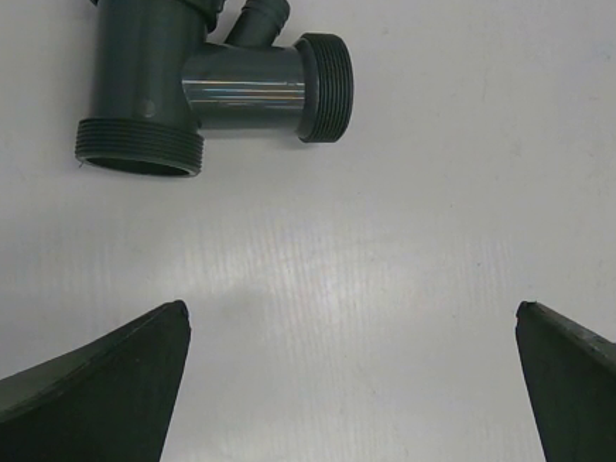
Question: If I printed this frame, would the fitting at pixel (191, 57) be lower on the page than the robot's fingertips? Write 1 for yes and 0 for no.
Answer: 0

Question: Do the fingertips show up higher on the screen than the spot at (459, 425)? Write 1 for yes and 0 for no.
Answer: 1

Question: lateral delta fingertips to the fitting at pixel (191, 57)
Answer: Left by 72 millimeters

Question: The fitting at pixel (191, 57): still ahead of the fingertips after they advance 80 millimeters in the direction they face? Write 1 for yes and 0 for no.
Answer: 1

